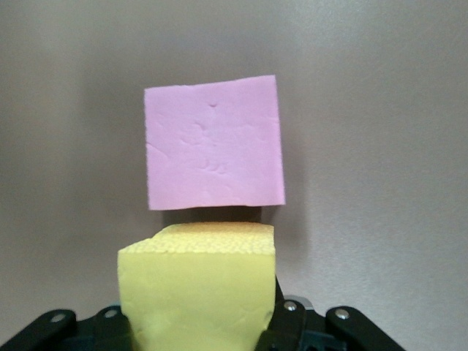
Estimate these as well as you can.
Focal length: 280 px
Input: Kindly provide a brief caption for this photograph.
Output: Gripper with two coloured blocks
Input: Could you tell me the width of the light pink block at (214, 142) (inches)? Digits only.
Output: 2.5
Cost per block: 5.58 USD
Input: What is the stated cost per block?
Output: The stated cost per block is 5.58 USD.
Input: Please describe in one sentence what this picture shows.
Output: Two foam-like blocks, one pink and one yellow, are seen against a plain grey surface, with the yellow one positioned between the black fingers of a gripper.
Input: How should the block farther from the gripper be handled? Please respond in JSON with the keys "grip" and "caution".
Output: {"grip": "Hold it gently by two opposite sides.", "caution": "Avoid squeezing hard, as the surface looks soft and may dent."}
